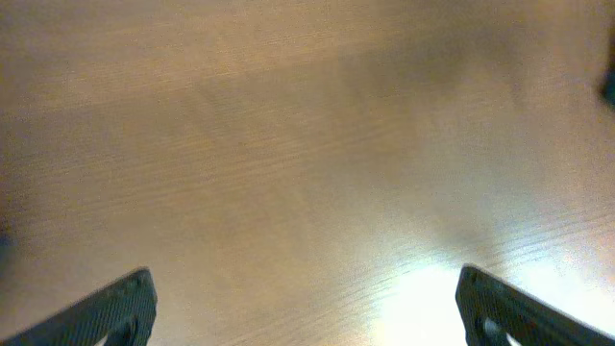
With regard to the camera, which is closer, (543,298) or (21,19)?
(21,19)

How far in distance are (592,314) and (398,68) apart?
1.233ft

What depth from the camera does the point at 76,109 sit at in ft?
0.917

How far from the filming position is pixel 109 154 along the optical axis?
283 mm

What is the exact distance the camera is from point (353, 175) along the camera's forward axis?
325mm

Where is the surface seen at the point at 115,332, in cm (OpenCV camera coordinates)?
(-4.9, 4.0, 7.9)

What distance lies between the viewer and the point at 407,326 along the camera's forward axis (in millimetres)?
330

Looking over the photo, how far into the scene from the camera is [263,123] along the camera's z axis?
1.016ft

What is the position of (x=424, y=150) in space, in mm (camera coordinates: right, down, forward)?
(125, -25, 340)

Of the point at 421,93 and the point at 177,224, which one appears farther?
the point at 421,93

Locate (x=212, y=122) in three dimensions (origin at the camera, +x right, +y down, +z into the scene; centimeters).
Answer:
(-9.3, -4.9, 30.1)

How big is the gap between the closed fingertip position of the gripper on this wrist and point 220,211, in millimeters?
221

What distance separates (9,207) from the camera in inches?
10.55

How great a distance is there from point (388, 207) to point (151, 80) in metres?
0.266

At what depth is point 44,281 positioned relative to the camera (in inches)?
10.66

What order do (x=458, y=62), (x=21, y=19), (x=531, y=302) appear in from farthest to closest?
(x=458, y=62) → (x=21, y=19) → (x=531, y=302)

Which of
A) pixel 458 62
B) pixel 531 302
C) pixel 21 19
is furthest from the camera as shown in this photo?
pixel 458 62

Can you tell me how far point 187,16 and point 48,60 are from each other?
5.06 inches

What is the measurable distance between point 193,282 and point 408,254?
0.220 m

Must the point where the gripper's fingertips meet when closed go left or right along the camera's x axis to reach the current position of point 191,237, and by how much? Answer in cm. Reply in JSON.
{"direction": "left", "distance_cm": 11.0}

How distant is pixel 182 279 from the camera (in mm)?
291

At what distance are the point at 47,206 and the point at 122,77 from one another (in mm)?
133

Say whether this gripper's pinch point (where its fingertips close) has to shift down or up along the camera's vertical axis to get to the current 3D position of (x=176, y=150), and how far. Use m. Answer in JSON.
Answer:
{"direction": "up", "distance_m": 0.056}

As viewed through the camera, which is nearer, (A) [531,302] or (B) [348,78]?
(A) [531,302]

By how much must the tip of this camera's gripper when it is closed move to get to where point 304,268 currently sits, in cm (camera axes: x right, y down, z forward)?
(-0.4, 6.1, 21.7)

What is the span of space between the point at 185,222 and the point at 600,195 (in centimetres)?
48.3

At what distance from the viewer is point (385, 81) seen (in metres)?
0.334
